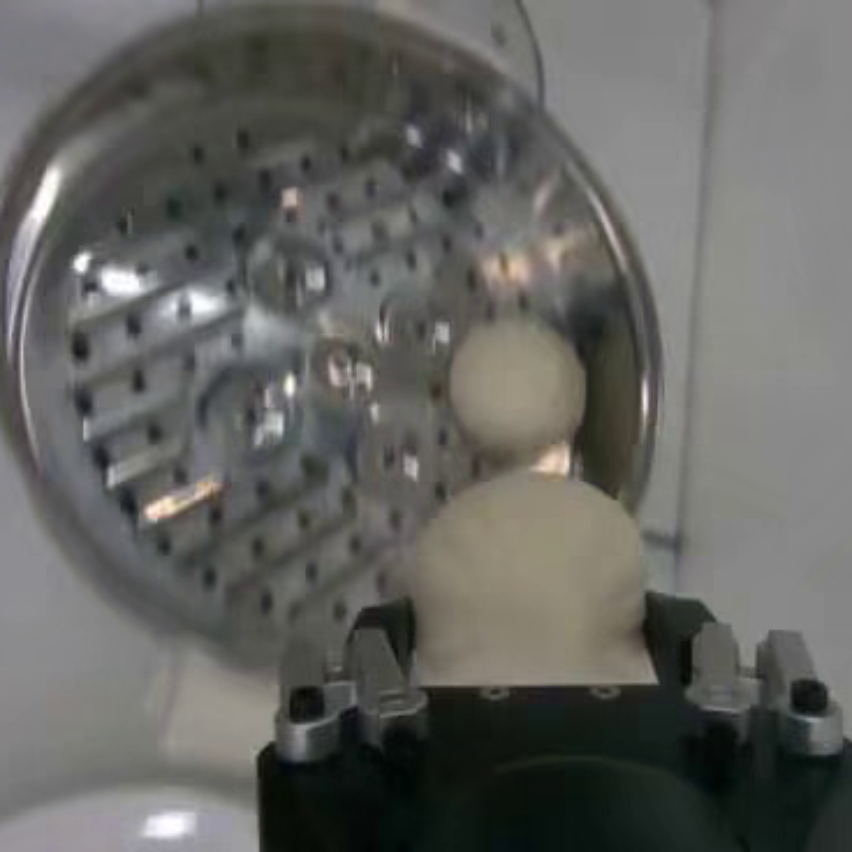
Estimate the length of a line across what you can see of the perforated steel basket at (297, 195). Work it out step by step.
Real size ≈ 29.4 cm
Edge pixels: (9, 433), (596, 182)
Size in the image = √((596 − 9)² + (433 − 182)²) = 638 px
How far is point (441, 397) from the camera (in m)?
0.413
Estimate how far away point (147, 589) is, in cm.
32.6
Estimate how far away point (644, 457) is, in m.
0.389
